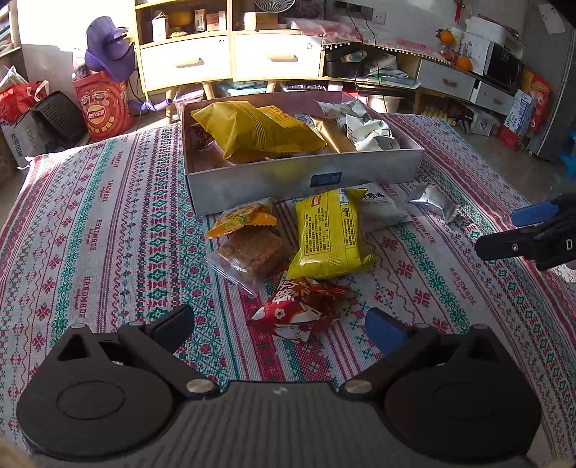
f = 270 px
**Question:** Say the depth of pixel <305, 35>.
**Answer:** about 84.6 centimeters

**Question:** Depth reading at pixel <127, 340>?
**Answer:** about 7.8 centimeters

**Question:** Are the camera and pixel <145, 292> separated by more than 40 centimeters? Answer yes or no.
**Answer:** no

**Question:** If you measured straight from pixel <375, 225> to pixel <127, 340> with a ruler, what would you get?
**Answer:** about 20.4 centimeters

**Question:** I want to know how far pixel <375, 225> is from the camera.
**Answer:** about 22.2 centimeters

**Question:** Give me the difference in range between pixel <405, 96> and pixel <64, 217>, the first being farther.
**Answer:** about 91.6 centimeters

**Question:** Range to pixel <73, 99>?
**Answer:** about 93.5 centimeters

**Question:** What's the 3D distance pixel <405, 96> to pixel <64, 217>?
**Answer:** about 149.7 centimeters

